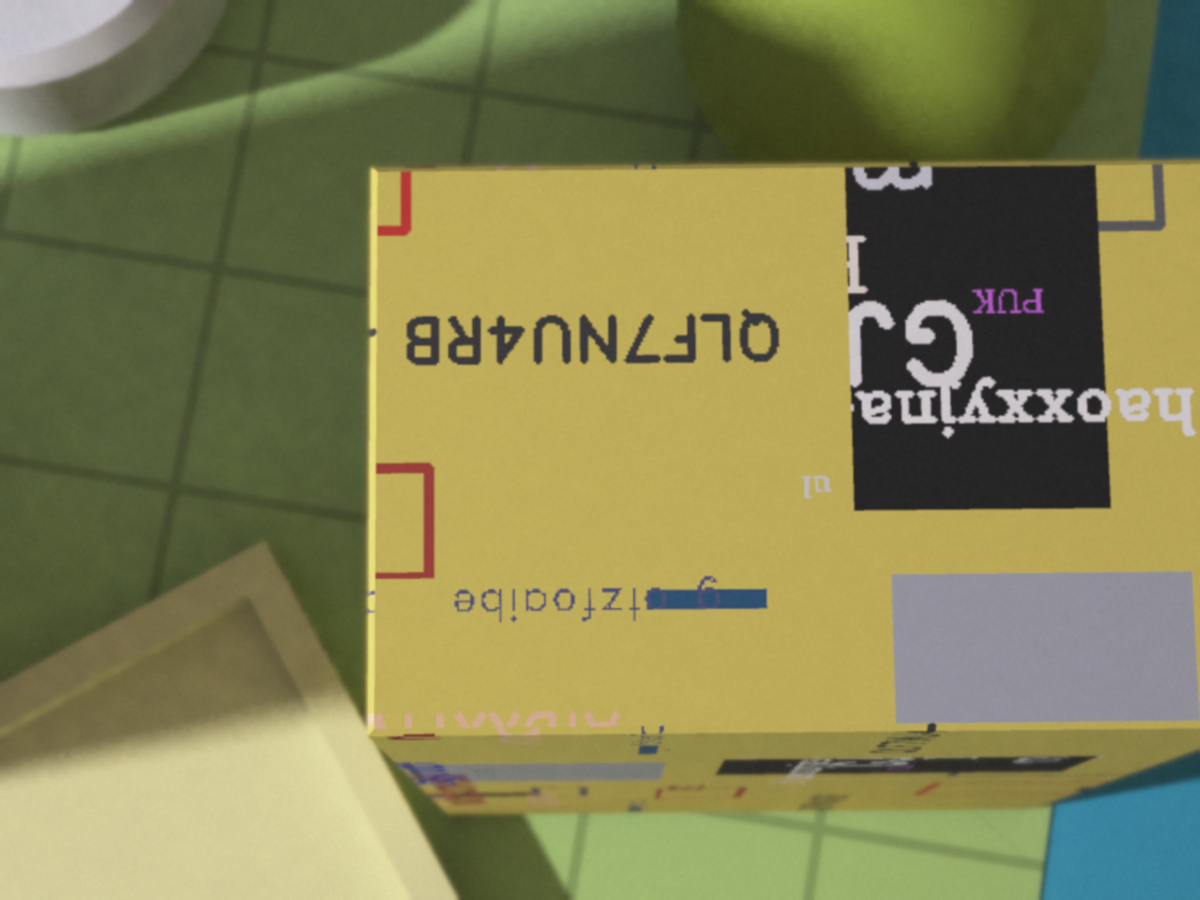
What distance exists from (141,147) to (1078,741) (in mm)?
232

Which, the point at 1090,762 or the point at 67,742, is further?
the point at 67,742

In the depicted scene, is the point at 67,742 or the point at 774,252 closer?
the point at 774,252

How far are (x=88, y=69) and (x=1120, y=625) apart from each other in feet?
0.736

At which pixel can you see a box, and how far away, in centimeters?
[783, 483], 30.4 centimeters

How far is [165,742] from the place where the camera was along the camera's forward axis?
1.505 feet

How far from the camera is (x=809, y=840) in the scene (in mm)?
459

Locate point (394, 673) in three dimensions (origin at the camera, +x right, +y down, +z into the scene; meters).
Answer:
(-0.023, 0.025, 0.300)

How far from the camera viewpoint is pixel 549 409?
306 mm

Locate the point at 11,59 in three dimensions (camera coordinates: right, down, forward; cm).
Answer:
(-9.7, -6.5, 44.8)

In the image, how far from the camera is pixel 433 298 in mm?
308

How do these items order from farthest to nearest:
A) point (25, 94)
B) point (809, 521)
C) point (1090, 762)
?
point (25, 94) > point (1090, 762) > point (809, 521)

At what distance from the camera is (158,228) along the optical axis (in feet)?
1.570

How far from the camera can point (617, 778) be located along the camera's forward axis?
0.372 metres

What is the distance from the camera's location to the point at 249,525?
1.538ft

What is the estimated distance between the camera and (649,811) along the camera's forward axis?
0.454 m

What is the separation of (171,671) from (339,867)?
1.73 inches

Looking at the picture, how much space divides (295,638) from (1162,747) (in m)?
0.175
